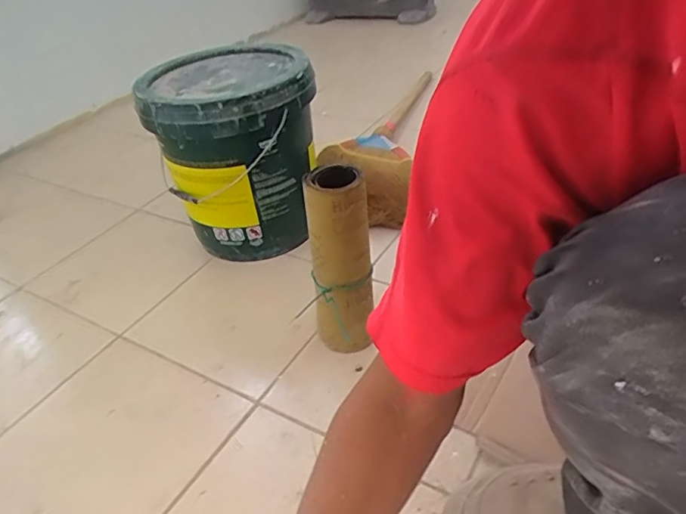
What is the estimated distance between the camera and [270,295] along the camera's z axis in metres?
0.94

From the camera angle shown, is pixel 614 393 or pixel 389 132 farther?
pixel 389 132

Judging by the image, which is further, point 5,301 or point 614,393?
point 5,301

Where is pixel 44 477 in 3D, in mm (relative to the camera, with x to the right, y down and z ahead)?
(-400, 295, 700)

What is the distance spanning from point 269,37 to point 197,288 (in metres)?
1.59

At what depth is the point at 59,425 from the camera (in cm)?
76.4

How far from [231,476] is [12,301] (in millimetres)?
651

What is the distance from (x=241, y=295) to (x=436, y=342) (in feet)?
2.13

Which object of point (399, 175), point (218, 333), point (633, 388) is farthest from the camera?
point (399, 175)

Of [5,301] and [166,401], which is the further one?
[5,301]

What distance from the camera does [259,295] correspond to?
94.4 centimetres

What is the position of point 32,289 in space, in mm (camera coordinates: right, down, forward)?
(-617, 64, 1037)

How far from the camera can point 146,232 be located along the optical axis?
1139 millimetres

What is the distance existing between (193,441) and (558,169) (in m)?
0.62

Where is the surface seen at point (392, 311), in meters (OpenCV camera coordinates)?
(0.036, 0.039, 0.378)

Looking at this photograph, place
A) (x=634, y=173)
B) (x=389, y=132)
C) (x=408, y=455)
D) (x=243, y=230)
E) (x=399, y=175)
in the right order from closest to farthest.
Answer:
(x=634, y=173) < (x=408, y=455) < (x=243, y=230) < (x=399, y=175) < (x=389, y=132)

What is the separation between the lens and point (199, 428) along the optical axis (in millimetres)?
725

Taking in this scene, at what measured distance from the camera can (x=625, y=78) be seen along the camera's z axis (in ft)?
0.75

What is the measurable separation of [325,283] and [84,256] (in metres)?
0.68

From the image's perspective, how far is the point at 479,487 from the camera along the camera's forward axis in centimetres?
56.9

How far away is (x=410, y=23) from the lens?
224.2 cm

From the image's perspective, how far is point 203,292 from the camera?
96.4cm

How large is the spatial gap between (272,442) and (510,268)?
490 millimetres
